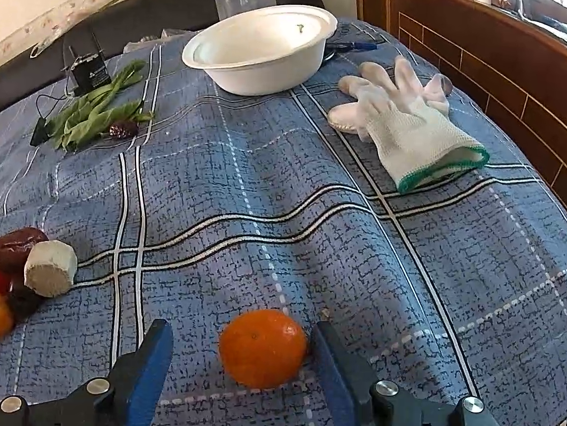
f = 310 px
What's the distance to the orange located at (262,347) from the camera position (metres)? I'd say 0.103 metres.
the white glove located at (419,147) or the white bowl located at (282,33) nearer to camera The white glove is nearer the lens.
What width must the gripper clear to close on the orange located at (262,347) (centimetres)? It's about 3.2 centimetres across.
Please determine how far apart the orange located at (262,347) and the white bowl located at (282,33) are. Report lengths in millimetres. It comes to 318 millimetres.
